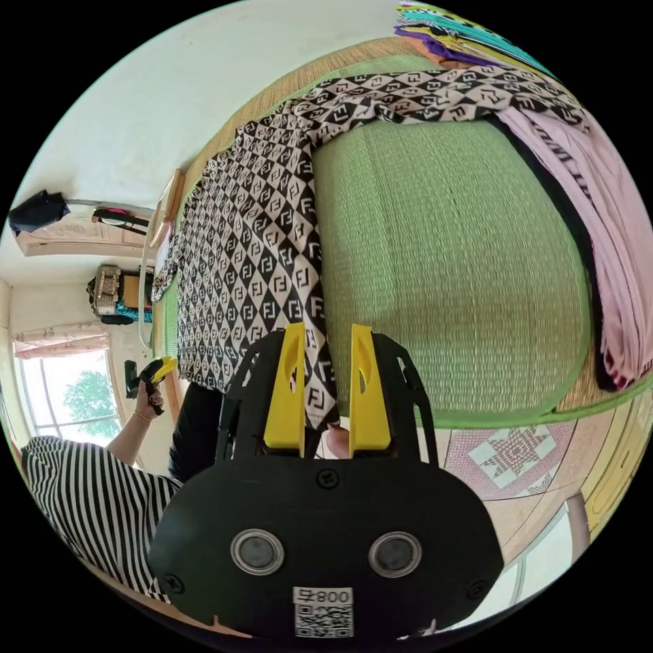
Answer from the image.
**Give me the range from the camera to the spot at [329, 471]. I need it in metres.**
about 0.047 metres

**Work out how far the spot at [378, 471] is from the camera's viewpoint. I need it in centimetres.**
about 4.6 centimetres

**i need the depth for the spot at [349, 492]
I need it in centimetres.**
about 4.1 centimetres

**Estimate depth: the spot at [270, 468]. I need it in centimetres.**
about 4.6 centimetres

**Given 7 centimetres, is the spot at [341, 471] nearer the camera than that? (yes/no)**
yes

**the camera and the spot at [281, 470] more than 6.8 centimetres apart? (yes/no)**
no

